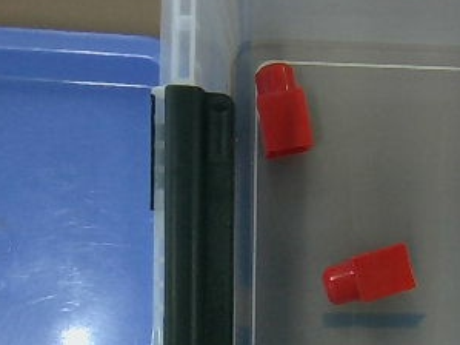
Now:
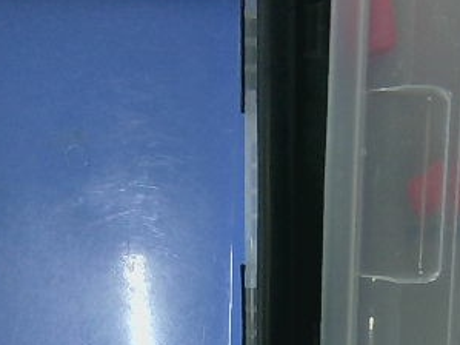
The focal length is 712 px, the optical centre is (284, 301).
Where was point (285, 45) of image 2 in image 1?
[191, 150]
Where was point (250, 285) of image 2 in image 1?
out of view
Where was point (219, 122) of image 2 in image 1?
[142, 212]
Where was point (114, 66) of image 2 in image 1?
[40, 157]
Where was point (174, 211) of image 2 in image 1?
[96, 297]
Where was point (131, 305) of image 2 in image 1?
out of view
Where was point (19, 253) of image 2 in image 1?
out of view
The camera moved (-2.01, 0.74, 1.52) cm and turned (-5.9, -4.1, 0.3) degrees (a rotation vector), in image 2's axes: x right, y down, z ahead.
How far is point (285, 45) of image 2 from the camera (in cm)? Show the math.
Match in image 1: (191, 150)
Lens distortion: small
Without the rotation = (191, 150) rotated by (5.9, 4.1, -0.3) degrees = (240, 73)
Disparity in x = 240 - 285 = -45 px
Pixels from centre = 240 - 284 = -44 px
Depth = (focal length * move right - pixels from centre * move ahead) / disparity = (712 * (-2.01) - (-44) * 1.52) / (-45) = (-1431.12 - (-66.88)) / (-45) = -1364.24 / (-45) = 30.3 cm
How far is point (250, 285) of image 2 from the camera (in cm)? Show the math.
Match in image 1: out of view, so can't triangulate
Depth by eye: about 32.5 cm
